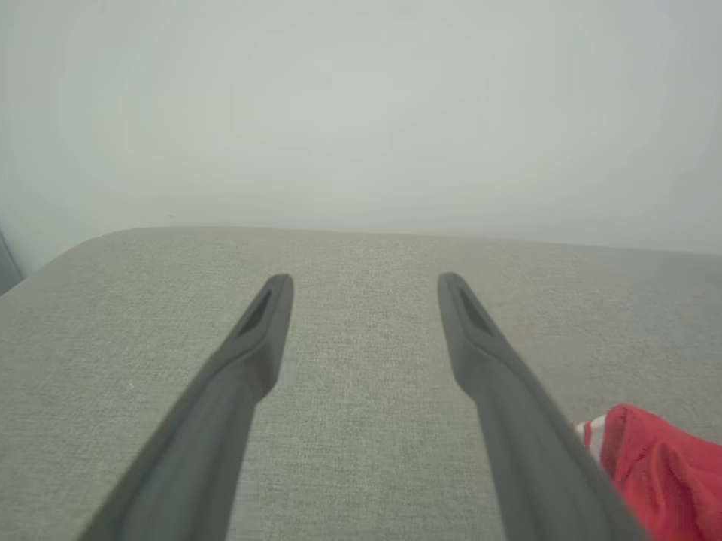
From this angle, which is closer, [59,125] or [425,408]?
[425,408]

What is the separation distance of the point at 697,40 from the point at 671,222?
288 mm

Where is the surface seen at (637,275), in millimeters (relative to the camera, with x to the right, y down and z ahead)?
(303, 5, 387)

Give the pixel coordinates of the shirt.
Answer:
[688,482]

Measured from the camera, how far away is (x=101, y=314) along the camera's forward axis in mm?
319

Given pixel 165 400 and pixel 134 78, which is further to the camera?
pixel 134 78

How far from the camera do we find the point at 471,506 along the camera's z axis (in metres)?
0.19

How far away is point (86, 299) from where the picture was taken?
0.34m

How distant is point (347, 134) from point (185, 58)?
0.25m

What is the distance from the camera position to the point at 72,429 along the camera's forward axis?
22.8 cm

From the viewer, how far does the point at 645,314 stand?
32.4 cm

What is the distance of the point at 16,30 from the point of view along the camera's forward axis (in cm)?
51.6

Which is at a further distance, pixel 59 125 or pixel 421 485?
pixel 59 125

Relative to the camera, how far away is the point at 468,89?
1.702 feet

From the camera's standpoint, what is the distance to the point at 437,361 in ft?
0.90

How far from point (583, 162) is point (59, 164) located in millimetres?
864

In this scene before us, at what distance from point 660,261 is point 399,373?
1.232 ft

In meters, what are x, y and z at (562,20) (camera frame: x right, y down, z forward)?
(0.270, -0.337, 0.464)
